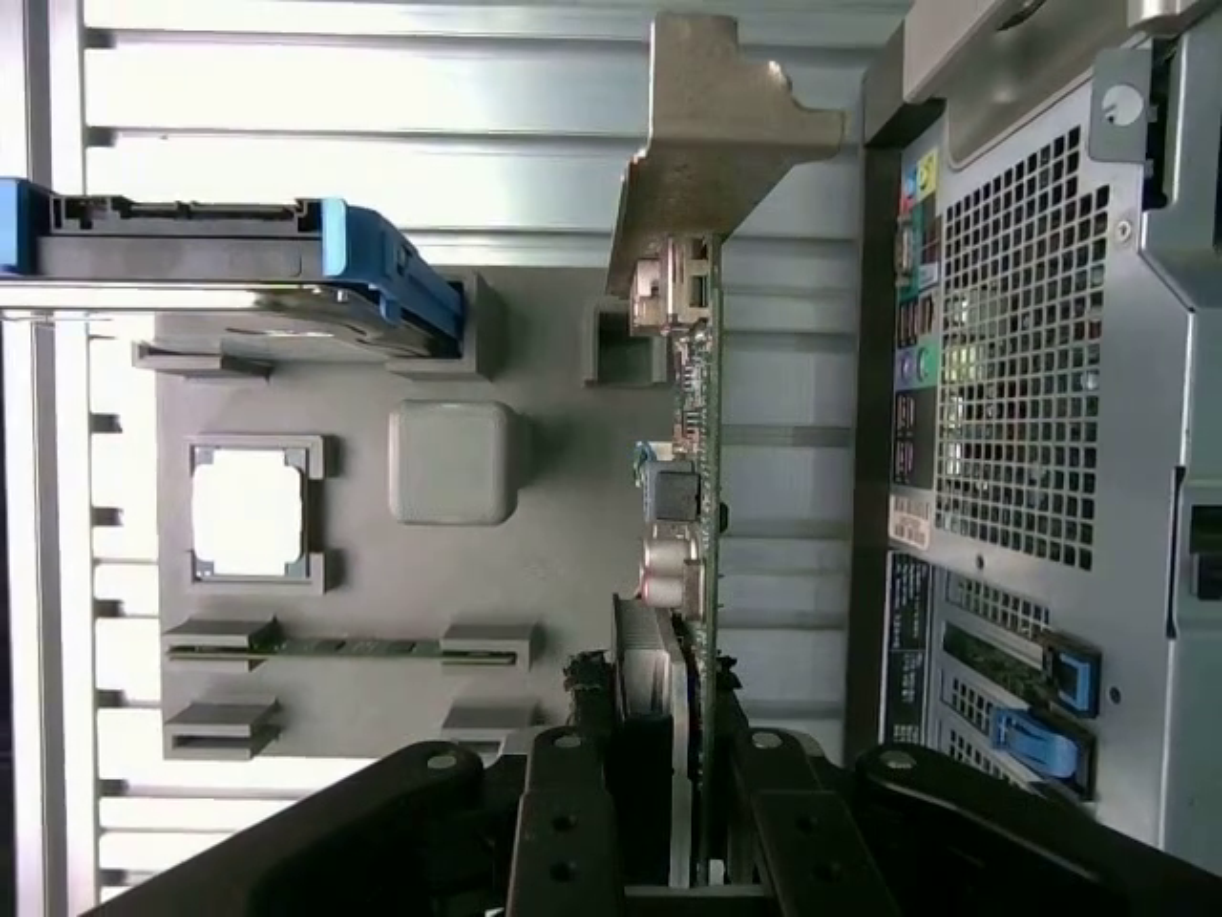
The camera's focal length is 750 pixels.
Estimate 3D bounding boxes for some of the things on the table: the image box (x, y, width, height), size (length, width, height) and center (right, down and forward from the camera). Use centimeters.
1. gray component tray: [164, 701, 115, 59]; [3.6, 1.6, 3.2]; [-15.8, 10.9, 30.7] cm

